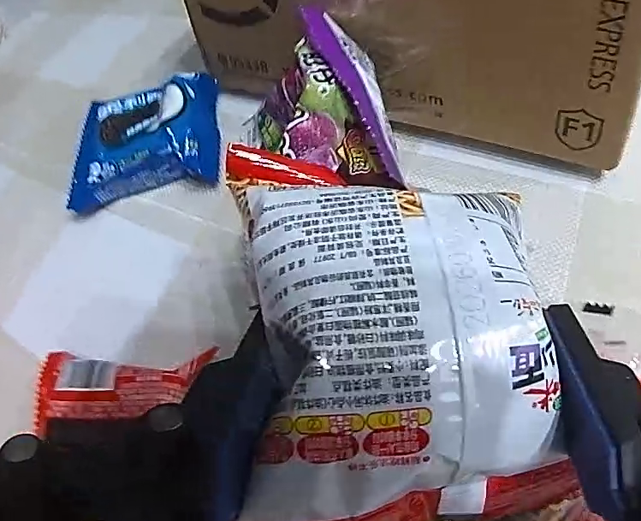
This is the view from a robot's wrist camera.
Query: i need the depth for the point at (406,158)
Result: 233 millimeters, roughly.
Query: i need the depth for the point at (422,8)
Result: 175 millimeters, roughly.
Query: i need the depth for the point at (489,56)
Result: 179 millimeters, roughly.
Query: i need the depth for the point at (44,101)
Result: 342 millimeters, roughly.
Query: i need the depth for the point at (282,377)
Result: 101 millimeters, roughly.
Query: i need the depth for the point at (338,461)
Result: 91 millimeters, roughly.
